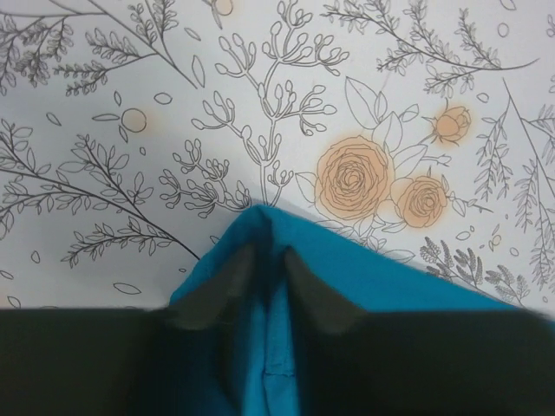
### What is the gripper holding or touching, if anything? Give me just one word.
Cloth

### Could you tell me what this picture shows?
A dark, blurry gripper is at a folded blue-teal cloth on a white surface printed with line-drawn leafy branches and peach-orange roses.

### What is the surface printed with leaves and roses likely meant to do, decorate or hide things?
Its printed pattern is normally used for decoration.

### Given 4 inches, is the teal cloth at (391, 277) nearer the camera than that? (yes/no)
No

